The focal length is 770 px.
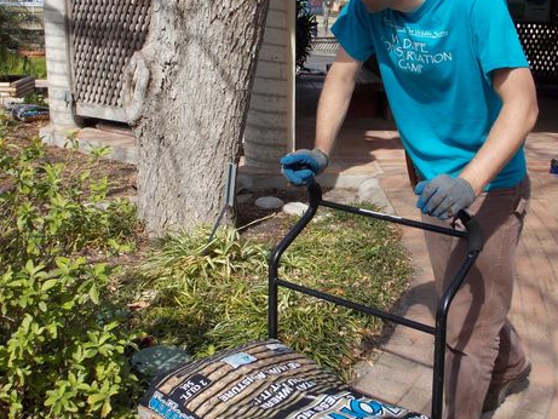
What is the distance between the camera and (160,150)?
4.84m

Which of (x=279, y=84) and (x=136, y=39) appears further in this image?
(x=136, y=39)

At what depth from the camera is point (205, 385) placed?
208cm

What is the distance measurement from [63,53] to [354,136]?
3.44 meters

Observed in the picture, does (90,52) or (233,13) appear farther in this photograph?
(90,52)

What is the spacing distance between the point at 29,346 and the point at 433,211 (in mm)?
1282

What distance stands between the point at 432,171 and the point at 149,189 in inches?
108

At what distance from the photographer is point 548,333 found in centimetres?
382

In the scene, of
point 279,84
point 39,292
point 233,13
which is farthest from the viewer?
point 279,84

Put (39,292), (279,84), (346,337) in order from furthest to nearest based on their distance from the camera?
1. (279,84)
2. (346,337)
3. (39,292)

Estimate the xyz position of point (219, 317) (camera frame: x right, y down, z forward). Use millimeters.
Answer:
(-287, 526, 3823)

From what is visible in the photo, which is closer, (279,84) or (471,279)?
(471,279)

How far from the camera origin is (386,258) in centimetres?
468

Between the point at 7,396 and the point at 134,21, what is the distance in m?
6.03

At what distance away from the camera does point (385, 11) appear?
245 cm

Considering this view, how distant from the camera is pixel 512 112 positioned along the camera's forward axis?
83.7 inches

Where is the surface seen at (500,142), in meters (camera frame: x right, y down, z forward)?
(0.61, -0.19, 2.10)

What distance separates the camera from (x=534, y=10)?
13422 mm

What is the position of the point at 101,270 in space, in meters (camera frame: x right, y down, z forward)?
(-0.55, 0.19, 2.44)

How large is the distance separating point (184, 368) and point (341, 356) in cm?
148

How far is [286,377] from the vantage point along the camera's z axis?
2.10 m

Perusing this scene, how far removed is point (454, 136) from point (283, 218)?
10.7 ft

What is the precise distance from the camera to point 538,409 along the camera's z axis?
3179 millimetres
